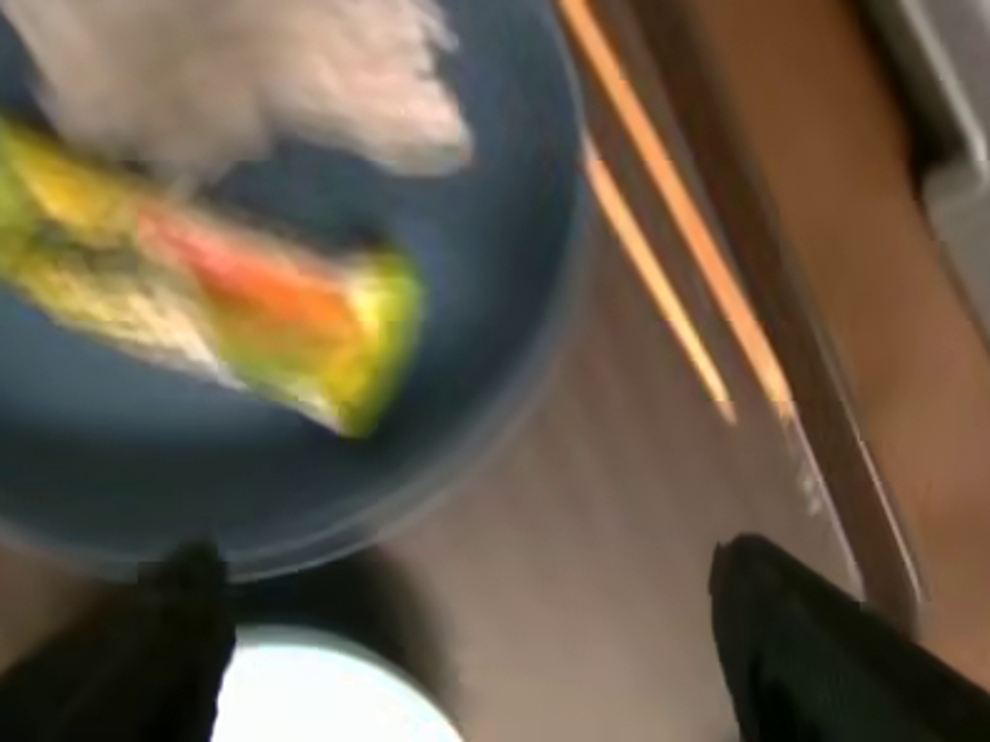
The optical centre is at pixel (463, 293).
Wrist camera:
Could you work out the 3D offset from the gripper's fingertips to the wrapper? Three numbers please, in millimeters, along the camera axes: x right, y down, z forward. (-82, -39, 135)
